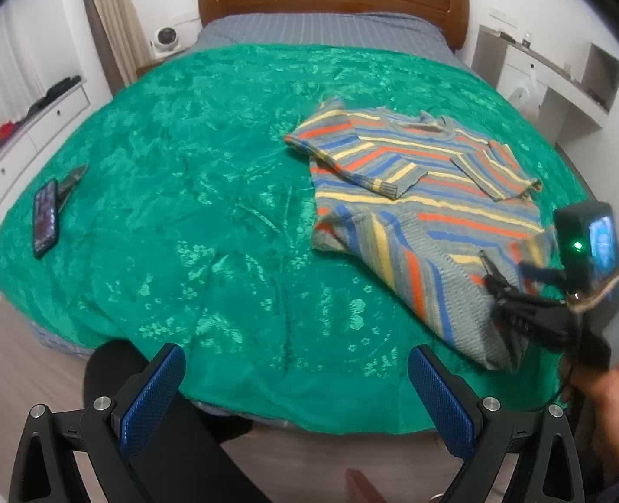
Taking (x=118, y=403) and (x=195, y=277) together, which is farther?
(x=195, y=277)

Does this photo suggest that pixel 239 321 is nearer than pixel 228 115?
Yes

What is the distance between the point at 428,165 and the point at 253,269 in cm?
28.1

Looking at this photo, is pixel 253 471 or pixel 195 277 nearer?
pixel 195 277

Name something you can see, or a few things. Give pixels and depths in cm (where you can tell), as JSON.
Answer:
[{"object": "phone", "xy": [45, 220]}, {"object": "striped knit sweater", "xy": [420, 189], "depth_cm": 30.6}, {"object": "green bedspread", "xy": [211, 189], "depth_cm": 31.4}]

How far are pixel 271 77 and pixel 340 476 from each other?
1057 millimetres

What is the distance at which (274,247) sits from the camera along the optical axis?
0.871 feet

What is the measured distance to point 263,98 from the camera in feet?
1.555

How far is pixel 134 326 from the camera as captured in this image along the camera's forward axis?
218mm

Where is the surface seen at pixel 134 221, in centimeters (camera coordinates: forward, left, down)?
(28.7, 22.4, -4.2)

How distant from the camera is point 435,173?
33.2 cm

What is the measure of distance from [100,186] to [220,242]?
0.278m

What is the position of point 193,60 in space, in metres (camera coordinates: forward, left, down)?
(0.791, 0.448, -0.785)

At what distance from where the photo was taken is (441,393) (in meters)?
0.078

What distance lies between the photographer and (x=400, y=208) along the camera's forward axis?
27.1 cm

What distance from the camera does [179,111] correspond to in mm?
463

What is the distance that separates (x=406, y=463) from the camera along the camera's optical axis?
1.728 feet

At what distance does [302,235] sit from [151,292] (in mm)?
169
